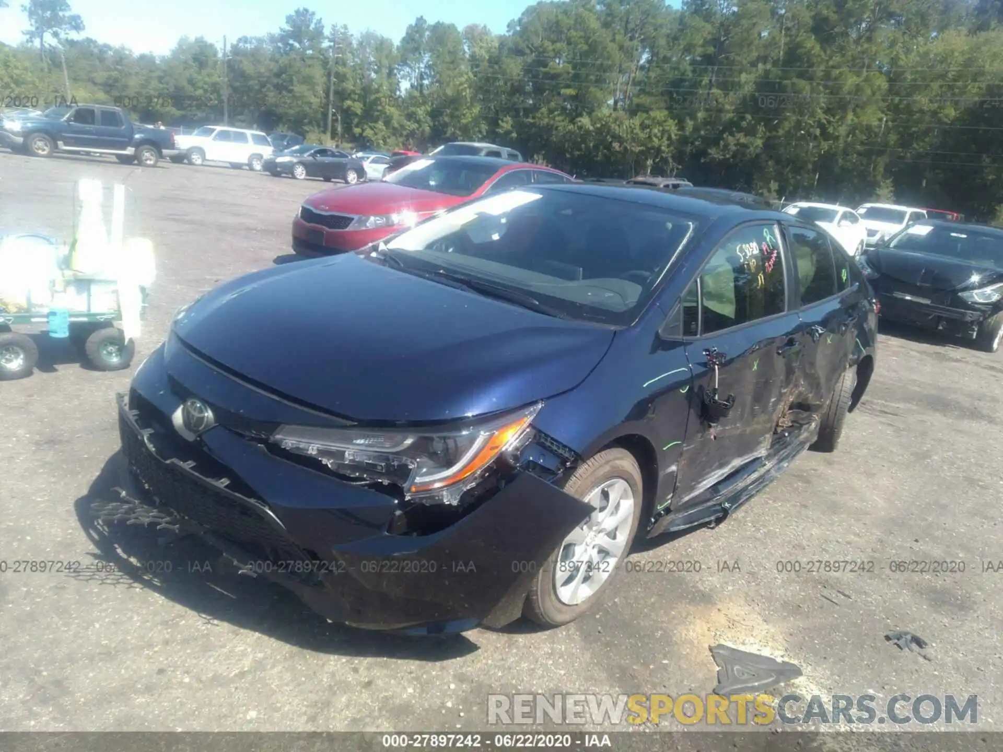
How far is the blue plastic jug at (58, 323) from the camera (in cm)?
489.1
